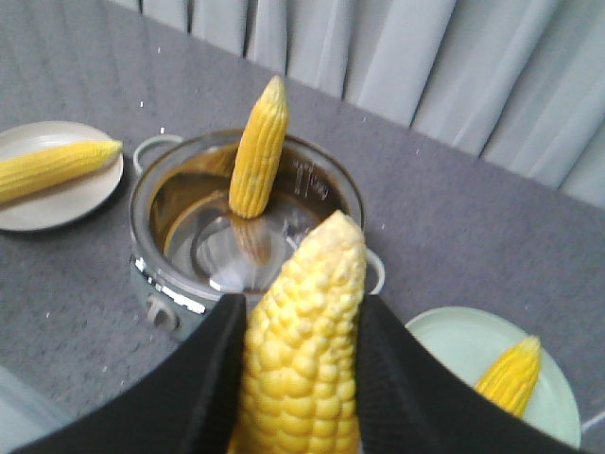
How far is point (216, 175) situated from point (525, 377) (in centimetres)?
39.7

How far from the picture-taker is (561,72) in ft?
2.097

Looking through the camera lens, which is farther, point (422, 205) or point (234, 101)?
point (234, 101)

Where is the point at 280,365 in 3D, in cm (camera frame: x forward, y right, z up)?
(8.2, -0.4, -2.7)

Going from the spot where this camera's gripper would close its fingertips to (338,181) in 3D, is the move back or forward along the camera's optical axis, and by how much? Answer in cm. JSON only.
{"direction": "forward", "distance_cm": 39.2}

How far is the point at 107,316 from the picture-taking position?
0.523 meters

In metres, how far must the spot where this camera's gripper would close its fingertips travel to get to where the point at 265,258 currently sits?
0.429

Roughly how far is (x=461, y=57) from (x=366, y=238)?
1.025ft

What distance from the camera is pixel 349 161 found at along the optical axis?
0.727 metres

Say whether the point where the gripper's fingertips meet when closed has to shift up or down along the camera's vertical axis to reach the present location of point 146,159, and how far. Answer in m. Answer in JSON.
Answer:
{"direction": "up", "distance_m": 0.091}

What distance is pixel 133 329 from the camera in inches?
20.28

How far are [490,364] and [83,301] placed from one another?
461 mm

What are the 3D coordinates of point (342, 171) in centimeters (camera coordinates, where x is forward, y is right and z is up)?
(51.4, 4.5, 4.5)

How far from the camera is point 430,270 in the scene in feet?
1.998

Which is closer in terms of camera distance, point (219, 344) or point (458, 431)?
point (458, 431)

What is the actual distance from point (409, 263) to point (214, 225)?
25.8 centimetres

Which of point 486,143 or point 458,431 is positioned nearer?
point 458,431

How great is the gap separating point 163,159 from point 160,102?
30.4 centimetres

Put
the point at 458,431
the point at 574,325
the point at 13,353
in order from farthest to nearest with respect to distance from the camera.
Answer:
the point at 574,325
the point at 13,353
the point at 458,431

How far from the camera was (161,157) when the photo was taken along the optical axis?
19.81 inches

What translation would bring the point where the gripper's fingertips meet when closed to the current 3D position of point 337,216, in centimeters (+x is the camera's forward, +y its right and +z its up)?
(0.0, 0.9, 2.9)

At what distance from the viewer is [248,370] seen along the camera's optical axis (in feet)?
0.264

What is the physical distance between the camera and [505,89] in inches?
26.71

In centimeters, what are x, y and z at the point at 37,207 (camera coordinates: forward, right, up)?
(60.4, -34.1, 0.6)

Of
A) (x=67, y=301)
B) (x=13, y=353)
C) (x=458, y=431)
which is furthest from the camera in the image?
(x=67, y=301)

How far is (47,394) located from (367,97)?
628 millimetres

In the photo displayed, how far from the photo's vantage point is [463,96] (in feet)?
2.398
